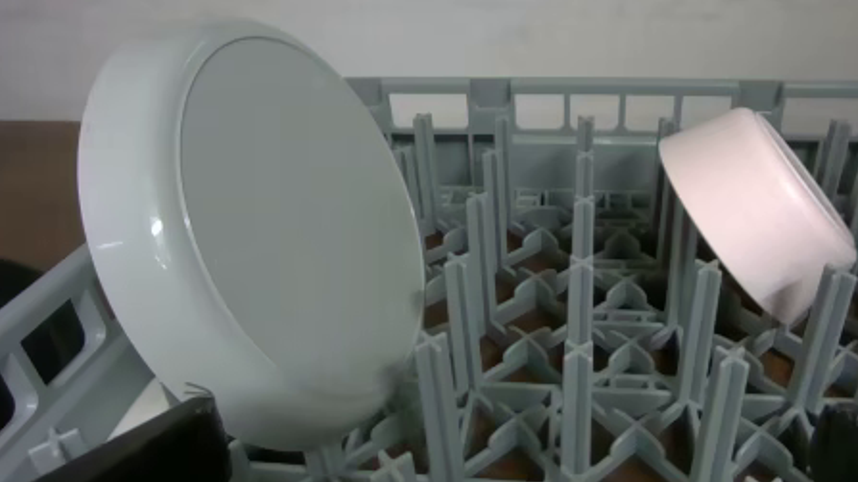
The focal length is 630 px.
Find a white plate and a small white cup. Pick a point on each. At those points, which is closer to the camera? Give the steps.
White plate: at (250, 217), depth ≈ 21.9 cm
Small white cup: at (762, 214), depth ≈ 29.1 cm
Depths: 21.9 < 29.1
Closer to the camera: white plate
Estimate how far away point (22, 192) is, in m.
0.542
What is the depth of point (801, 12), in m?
0.549
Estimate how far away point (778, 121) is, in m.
0.447
